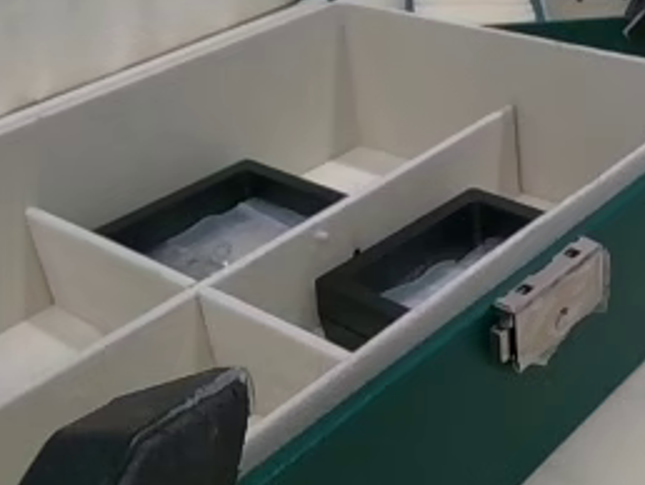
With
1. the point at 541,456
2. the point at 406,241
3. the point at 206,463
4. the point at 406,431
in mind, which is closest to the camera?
the point at 206,463

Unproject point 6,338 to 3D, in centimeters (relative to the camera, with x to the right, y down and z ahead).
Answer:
(-9.0, 2.9, 30.6)

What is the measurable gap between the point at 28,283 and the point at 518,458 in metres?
0.161

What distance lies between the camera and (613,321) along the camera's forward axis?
0.790ft

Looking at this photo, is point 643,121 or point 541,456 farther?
point 643,121

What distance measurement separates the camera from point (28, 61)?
0.332 meters

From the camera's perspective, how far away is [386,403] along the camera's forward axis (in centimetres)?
18.0

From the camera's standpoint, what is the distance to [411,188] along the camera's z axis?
304mm

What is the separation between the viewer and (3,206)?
30.3 cm

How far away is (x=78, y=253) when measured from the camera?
293 millimetres

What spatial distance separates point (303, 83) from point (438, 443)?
204 mm

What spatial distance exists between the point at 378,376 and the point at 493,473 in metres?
0.051

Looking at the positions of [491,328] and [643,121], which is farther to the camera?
[643,121]

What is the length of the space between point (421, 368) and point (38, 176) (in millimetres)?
165

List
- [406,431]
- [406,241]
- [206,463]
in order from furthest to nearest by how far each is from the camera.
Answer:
[406,241], [406,431], [206,463]

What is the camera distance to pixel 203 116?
0.346m

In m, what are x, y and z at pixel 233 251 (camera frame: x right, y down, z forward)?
(-0.027, 0.003, 0.319)

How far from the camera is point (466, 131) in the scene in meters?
0.319

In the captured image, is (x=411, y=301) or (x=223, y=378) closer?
(x=223, y=378)

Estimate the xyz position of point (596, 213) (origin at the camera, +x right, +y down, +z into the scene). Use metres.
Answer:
(0.064, -0.007, 0.226)

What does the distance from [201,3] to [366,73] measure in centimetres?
6.3

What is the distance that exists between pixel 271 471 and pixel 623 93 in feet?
0.615

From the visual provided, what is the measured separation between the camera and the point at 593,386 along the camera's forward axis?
244mm
